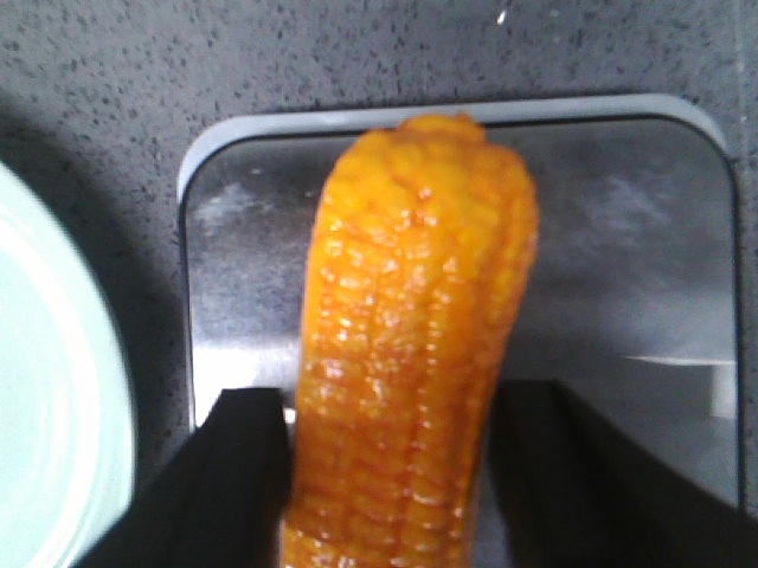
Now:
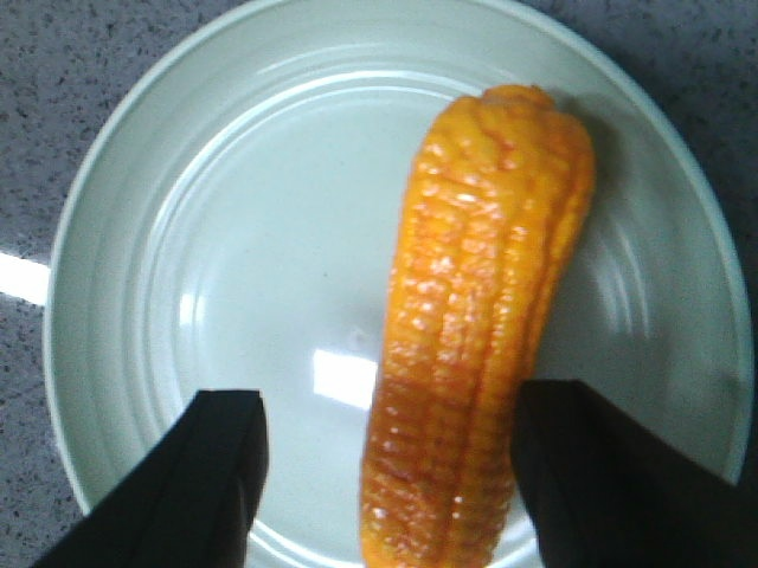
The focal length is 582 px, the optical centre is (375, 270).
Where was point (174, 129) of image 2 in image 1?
out of view
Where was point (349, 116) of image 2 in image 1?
out of view
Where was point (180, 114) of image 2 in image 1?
out of view
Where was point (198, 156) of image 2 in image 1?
out of view
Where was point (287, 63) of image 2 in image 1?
out of view
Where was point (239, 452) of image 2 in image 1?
on the gripper
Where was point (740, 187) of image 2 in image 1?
[124, 185]
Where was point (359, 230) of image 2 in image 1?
out of view
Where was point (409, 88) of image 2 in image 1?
out of view
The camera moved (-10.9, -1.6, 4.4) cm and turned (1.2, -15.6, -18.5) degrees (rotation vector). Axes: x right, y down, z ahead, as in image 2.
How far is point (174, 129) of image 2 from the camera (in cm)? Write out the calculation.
In image 1: out of view, so can't triangulate
Estimated depth ≈ 18.8 cm
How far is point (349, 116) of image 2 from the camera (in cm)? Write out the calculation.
In image 1: out of view, so can't triangulate
Estimated depth ≈ 17.9 cm
